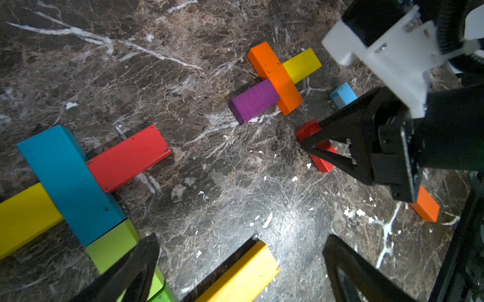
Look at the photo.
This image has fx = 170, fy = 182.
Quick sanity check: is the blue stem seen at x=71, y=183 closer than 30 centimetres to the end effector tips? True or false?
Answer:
true
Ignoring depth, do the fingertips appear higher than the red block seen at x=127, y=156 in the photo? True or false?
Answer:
False.
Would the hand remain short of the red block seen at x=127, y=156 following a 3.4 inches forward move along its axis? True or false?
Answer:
false
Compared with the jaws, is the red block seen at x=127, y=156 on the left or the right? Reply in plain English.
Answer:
With the gripper as reference, the red block seen at x=127, y=156 sits to the left.
